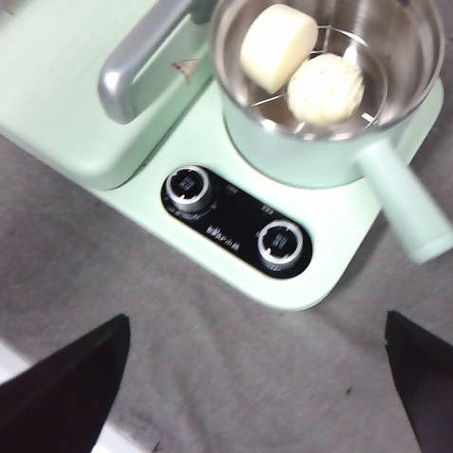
**Quick check: width of the ridged white bun @ x=326, y=90?**
5.2 centimeters

**The smooth cream bun @ x=277, y=46 and the grey tabletop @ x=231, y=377: which one is nearer to the camera?**
The smooth cream bun

**What is the true 3D distance from the smooth cream bun @ x=277, y=46 to the ridged white bun @ x=326, y=90?**
4.6 centimeters

**Tell me the distance from the viewpoint to the ridged white bun @ x=326, y=90.**
29.4 centimeters

